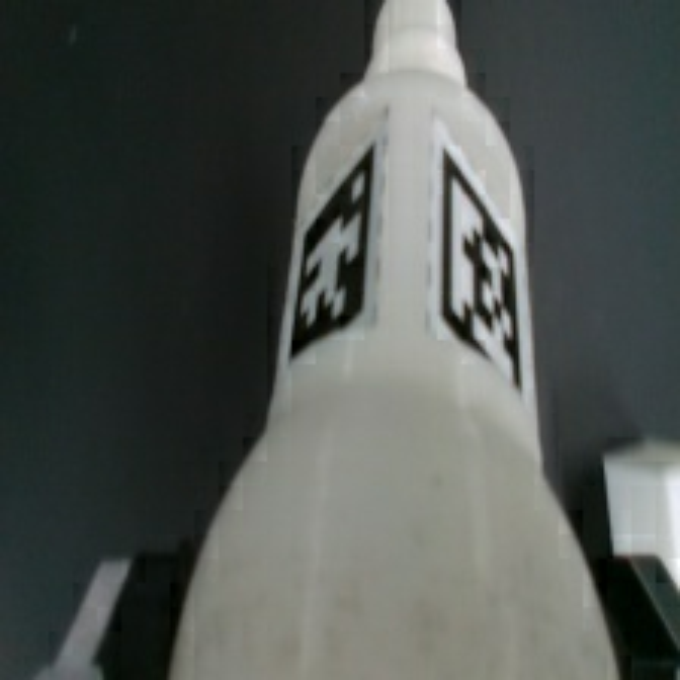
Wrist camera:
far object the spot at x=620, y=371 vs the spot at x=648, y=623 = The spot at x=620, y=371.
distance camera to the spot at x=210, y=420 = 16.4cm.
farther one between the spot at x=104, y=526 and the spot at x=611, y=368 = The spot at x=611, y=368.
direct distance the spot at x=620, y=371–the spot at x=37, y=566 = 21.2cm.
range to the spot at x=37, y=566 = 15.4cm.
camera depth of the spot at x=229, y=393 = 16.5cm.
